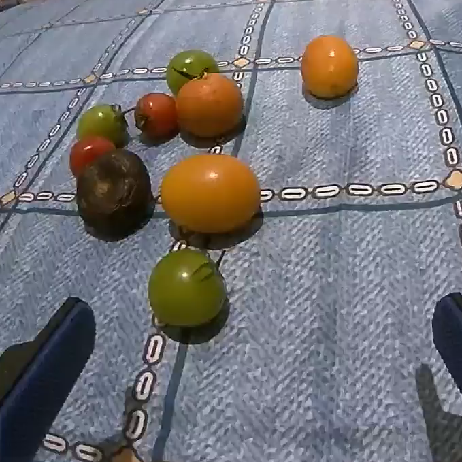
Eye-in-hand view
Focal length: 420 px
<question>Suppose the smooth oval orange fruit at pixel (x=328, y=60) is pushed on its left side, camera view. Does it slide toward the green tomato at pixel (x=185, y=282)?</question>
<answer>no</answer>
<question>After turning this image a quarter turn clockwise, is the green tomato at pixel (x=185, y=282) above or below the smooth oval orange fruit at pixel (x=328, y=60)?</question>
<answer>above</answer>
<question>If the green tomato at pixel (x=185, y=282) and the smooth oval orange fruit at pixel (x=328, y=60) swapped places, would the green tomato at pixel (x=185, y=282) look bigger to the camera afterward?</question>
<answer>no</answer>
